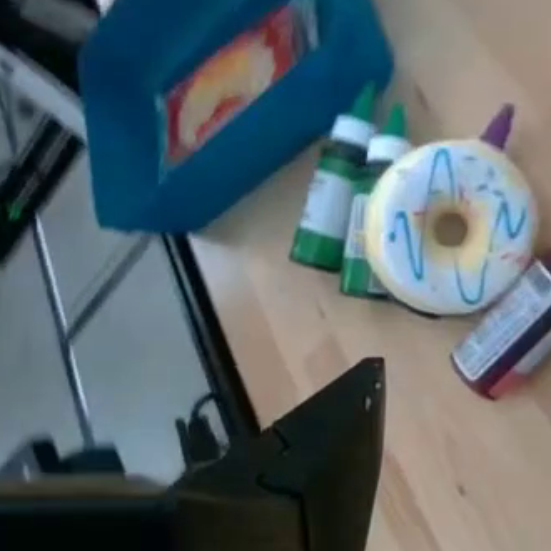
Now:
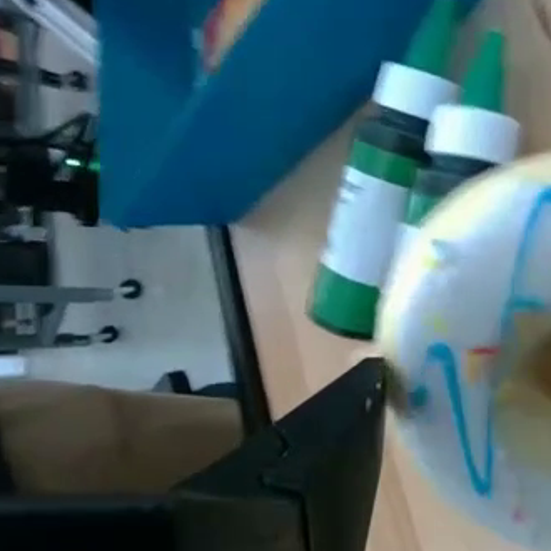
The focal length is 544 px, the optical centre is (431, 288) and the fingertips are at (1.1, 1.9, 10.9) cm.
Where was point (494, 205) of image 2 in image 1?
[421, 155]
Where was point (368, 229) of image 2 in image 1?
[330, 204]
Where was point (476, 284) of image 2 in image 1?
[415, 185]
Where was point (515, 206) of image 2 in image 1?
[429, 155]
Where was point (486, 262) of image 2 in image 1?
[419, 176]
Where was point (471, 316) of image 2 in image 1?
[413, 198]
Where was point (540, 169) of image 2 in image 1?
[436, 143]
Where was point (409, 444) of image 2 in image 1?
[387, 259]
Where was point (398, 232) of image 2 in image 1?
[351, 202]
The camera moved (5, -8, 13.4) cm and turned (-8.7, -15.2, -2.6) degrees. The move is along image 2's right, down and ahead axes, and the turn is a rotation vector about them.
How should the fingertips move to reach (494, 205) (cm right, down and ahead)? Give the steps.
Match in image 1: (421, 155)
Lens distortion: small
Corrected for the turn = (421, 155) rotated by (8.7, 15.2, 2.6) degrees = (580, 60)
Shift in y = 60 − 205 = -145 px
Pixels from centre = 60 − 288 = -228 px
Depth = (focal length × move down − pixels from centre × move ahead) / shift = (544 × (-8) − (-228) × 13.4) / (-145) = (-4352 − (-3055.2)) / (-145) = -1296.8 / (-145) = 8.9 cm
Right of the camera = (x − centre x) × depth / focal length = (494 − 431) × 8.9 / 544 = 1.0 cm
Down from the camera = (y − centre y) × depth / focal length = (205 − 288) × 8.9 / 544 = -1.4 cm
From the fingertips = (right, down, depth) − fingertips = (1.0, -1.4, 8.9) − (1.1, 1.9, 10.9) = (-0.1, -3.3, -2.0) cm
Would closing now pinch that exact spot? no
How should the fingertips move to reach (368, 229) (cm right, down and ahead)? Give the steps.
Match in image 1: (330, 204)
Lens distortion: small
Corrected for the turn = (330, 204) rotated by (8.7, 15.2, 2.6) degrees = (481, 117)
Shift in x = 481 − 368 = 113 px
Pixels from centre = 481 − 431 = 50 px
Depth = (focal length × move right − pixels from centre × move ahead) / shift = (544 × 5 − 50 × 13.4) / 113 = (2720 − 670) / 113 = 2050 / 113 = 18.1 cm
Right of the camera = (x − centre x) × depth / focal length = (368 − 431) × 18.1 / 544 = -2.1 cm
Down from the camera = (y − centre y) × depth / focal length = (229 − 288) × 18.1 / 544 = -2.0 cm
From the fingertips = (right, down, depth) − fingertips = (-2.1, -2.0, 18.1) − (1.1, 1.9, 10.9) = (-3.2, -3.9, 7.2) cm
Would closing now pinch that exact spot? no
